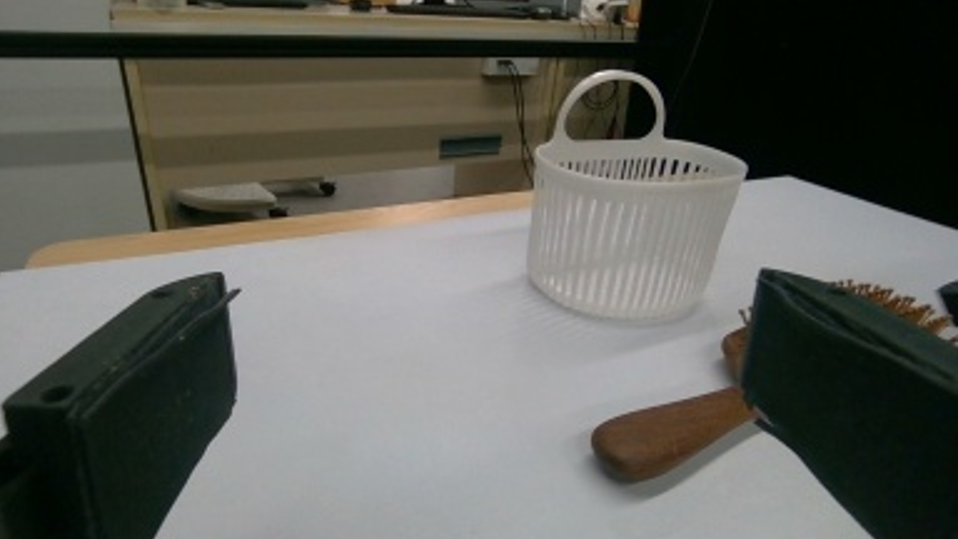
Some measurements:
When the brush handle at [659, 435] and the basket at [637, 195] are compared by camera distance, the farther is the basket.
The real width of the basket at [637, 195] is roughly 0.120 meters.
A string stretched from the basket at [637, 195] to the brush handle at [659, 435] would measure 0.132 meters.
